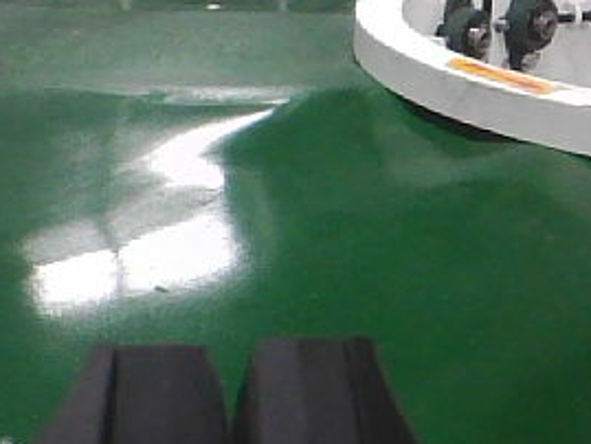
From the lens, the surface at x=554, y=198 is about 0.63 m away.
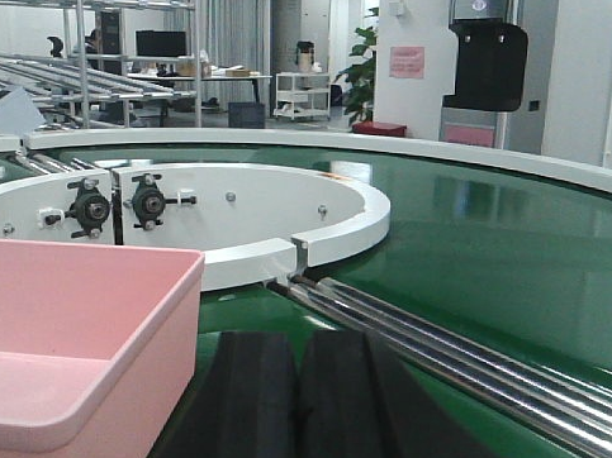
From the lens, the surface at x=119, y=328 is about 0.52 m away.
